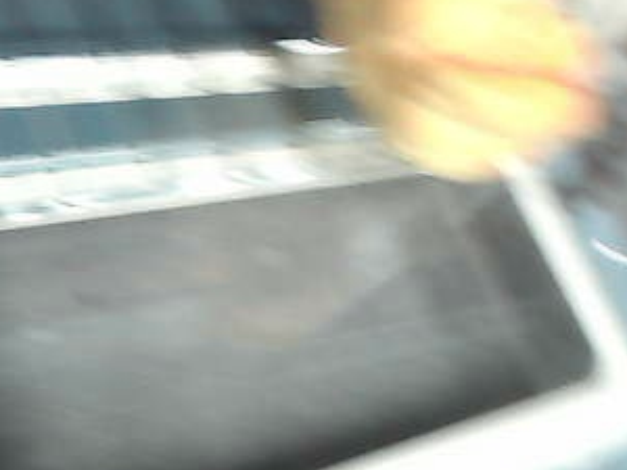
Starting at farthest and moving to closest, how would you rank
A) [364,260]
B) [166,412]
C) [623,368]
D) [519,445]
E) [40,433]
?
[623,368]
[364,260]
[519,445]
[166,412]
[40,433]

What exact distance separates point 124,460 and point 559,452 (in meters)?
0.15

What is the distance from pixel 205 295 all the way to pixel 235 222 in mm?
33

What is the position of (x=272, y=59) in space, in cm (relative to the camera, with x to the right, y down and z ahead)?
(-1.3, -5.6, 31.2)

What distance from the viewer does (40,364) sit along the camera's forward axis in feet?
0.90

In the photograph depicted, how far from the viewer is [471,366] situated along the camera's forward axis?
0.36 m

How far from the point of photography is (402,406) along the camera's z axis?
1.096ft

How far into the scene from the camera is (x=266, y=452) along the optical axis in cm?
29.7

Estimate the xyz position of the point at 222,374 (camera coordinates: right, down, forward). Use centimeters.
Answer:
(-2.9, 4.5, 30.3)

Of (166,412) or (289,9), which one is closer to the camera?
(166,412)

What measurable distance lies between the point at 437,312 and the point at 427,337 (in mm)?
13

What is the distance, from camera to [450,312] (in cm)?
36.7

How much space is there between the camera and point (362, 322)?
34.3 centimetres

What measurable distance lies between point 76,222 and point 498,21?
14.1 centimetres

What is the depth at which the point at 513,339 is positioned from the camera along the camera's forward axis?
1.239 feet

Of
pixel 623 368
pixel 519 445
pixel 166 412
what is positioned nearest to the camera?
pixel 166 412

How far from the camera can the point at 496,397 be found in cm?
35.8

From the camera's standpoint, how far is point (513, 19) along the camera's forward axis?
282 mm

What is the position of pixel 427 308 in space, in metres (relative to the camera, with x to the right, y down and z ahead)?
(0.043, 0.028, 0.363)

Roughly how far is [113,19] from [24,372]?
0.437 ft

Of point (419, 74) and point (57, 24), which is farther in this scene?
point (57, 24)
